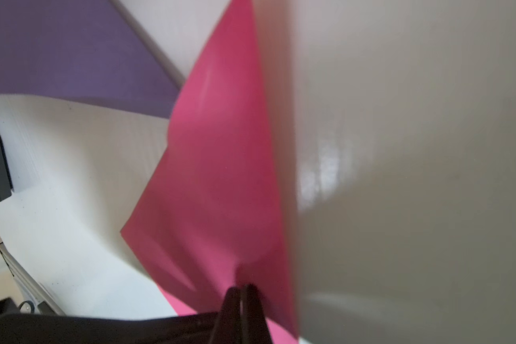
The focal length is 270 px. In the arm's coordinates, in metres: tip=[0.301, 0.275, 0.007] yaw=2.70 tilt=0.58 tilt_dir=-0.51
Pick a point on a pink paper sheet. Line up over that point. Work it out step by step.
Pink paper sheet: at (202, 232)
Where the gripper would land: (241, 301)
Gap right in the picture: about -0.017 m
Gap up in the picture: about 0.022 m
Picture right, in the arm's axes = (cos(yaw), sin(yaw)) = (cos(2.70), sin(2.70)) = (-0.904, 0.427)
Picture up, in the arm's axes = (-sin(yaw), cos(yaw)) = (-0.427, -0.904)
Move = gap right * picture right + gap up * picture up = -0.017 * (-0.904, 0.427) + 0.022 * (-0.427, -0.904) = (0.006, -0.027) m
Target = tip + move = (0.301, 0.275) + (0.006, -0.027) = (0.307, 0.248) m
Distance to move = sqrt(0.006^2 + (-0.027)^2) = 0.028 m
Lined up before the move (within 0.02 m)? 0.028 >= 0.02, so no
